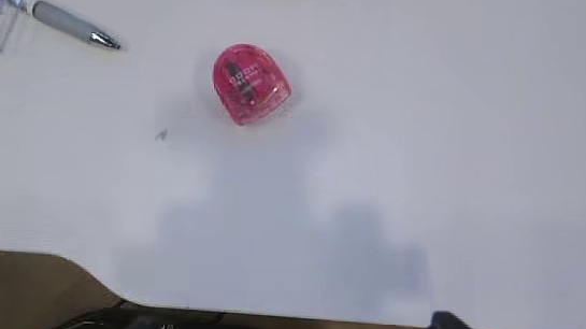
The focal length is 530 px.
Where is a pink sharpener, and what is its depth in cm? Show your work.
Position in the image: (252, 85)
Endpoints: (226, 48), (269, 114)
Size in the image = √((269 − 226)² + (114 − 48)²) = 79 px
Actual size ≈ 4.3 cm
Depth = focal length × actual size ÷ size in the image = 530 × 4.3 ÷ 79 = 28.8 cm
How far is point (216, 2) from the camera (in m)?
0.31
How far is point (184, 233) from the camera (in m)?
0.29
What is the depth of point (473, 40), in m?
0.30
